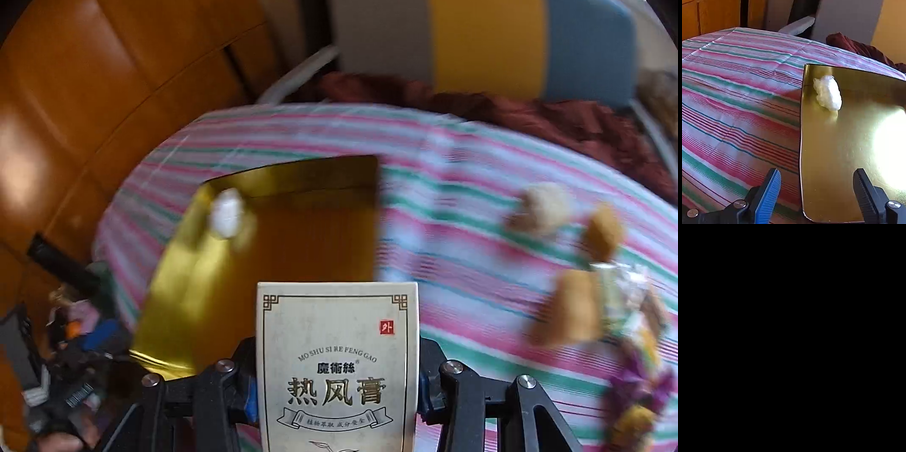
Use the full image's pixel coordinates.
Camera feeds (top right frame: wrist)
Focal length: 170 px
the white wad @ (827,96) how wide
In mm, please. A gripper closing on the white wad @ (827,96) needs an opening of about 42 mm.
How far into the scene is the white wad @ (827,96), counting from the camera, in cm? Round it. The range from the camera to the white wad @ (827,96) is 28 cm.
